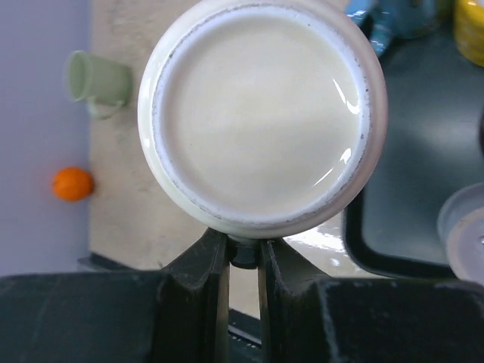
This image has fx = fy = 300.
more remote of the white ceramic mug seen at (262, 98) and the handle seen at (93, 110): The handle.
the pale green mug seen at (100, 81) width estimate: 11.6 cm.
